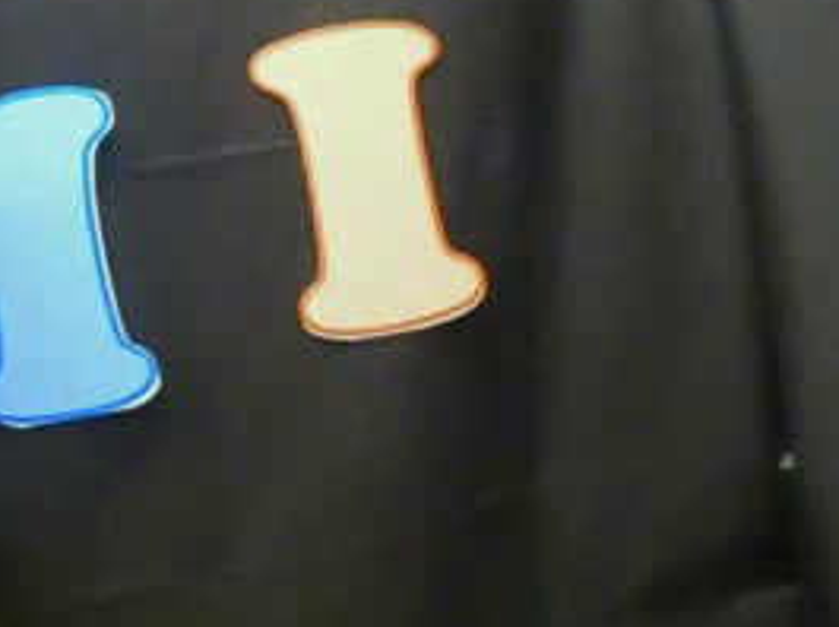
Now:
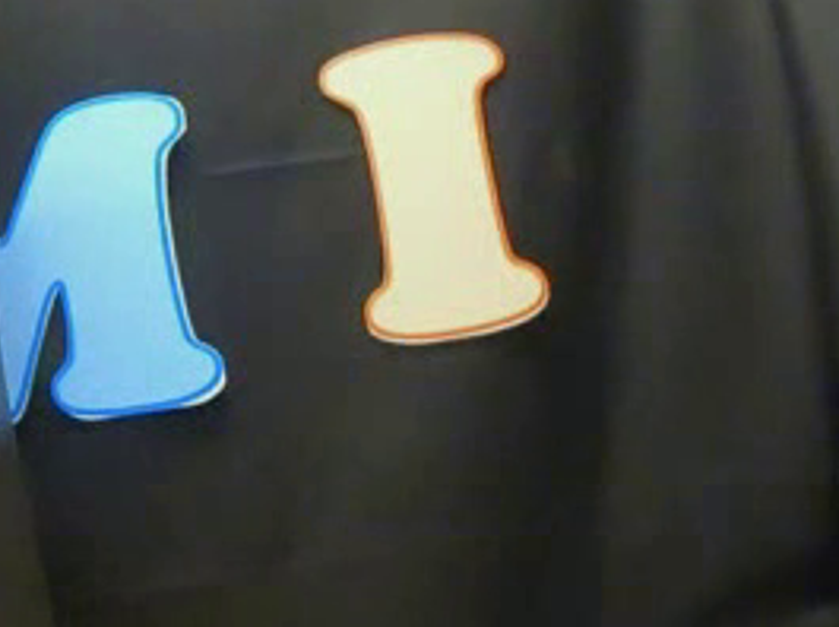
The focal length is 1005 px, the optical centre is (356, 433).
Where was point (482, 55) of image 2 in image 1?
[417, 44]
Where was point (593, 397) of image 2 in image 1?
[530, 390]
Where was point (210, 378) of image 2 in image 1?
[143, 381]
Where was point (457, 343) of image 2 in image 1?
[393, 338]
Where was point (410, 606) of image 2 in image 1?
[352, 604]
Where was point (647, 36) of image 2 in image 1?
[586, 24]
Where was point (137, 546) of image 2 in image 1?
[75, 553]
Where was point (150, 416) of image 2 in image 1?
[83, 421]
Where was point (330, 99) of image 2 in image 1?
[262, 90]
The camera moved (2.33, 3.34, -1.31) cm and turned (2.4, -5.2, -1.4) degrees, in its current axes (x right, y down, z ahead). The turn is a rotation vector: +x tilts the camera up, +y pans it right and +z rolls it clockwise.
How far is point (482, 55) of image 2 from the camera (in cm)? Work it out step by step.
Same point in image 1: (417, 44)
Lens distortion: too large to triangulate
Estimated depth ≈ 81.4 cm
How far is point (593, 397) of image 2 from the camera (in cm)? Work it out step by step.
Same point in image 1: (530, 390)
Lens distortion: small
Corrected for the turn = (530, 390) rotated by (-2.4, 5.2, 1.4) degrees = (626, 437)
Disparity in y = 437 − 397 = 40 px
Pixels from centre = 437 − 433 = 4 px
Depth = (focal length × move down − pixels from centre × move ahead) ÷ disparity = (1005 × 3.34 − 4 × (-1.31)) ÷ 40 = (3356.7 − (-5.24)) ÷ 40 = 3361.94 ÷ 40 = 84.0 cm
